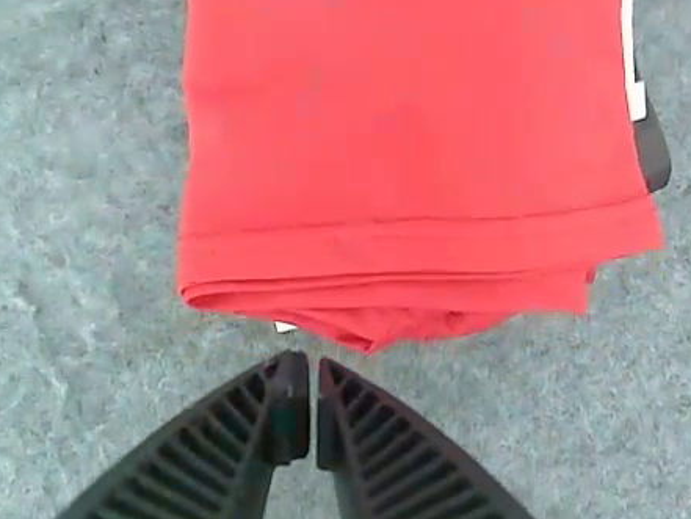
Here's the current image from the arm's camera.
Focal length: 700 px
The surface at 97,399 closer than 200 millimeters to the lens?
No.
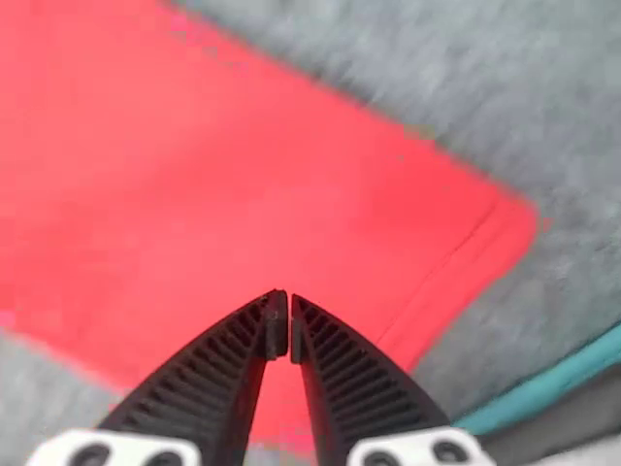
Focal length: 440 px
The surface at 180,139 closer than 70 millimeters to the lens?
No.
